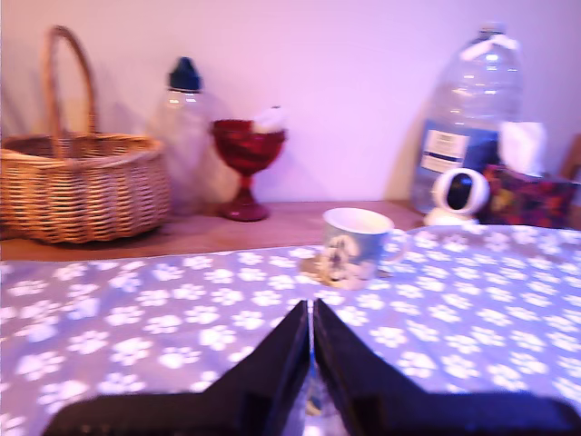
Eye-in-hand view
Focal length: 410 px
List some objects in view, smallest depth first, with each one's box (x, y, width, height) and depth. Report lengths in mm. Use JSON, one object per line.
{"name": "floral ceramic mug", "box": [319, 208, 89, 82], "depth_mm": 480}
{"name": "wicker basket", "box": [0, 26, 170, 217], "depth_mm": 488}
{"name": "red glass goblet", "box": [212, 120, 73, 102], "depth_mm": 635}
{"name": "tissue box", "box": [478, 165, 98, 63], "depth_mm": 642}
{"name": "clear bottle", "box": [163, 57, 47, 158], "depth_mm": 657}
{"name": "white security camera", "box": [424, 168, 65, 57], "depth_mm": 666}
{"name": "large plastic water bottle", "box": [411, 23, 111, 190], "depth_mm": 717}

